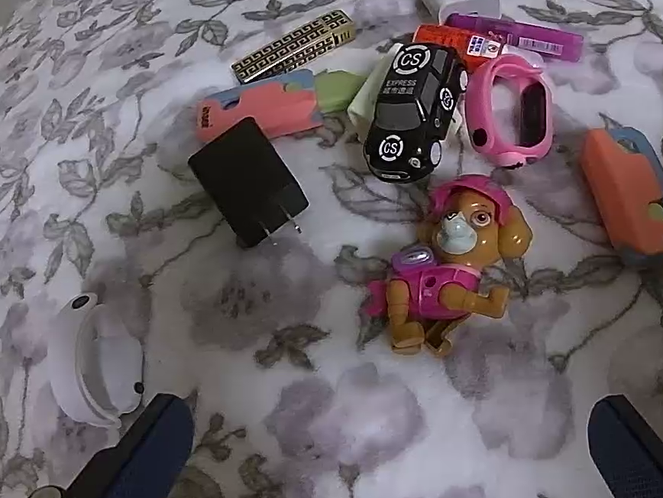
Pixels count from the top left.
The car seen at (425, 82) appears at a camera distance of 7.5 inches.
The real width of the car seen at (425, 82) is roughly 1.3 inches.
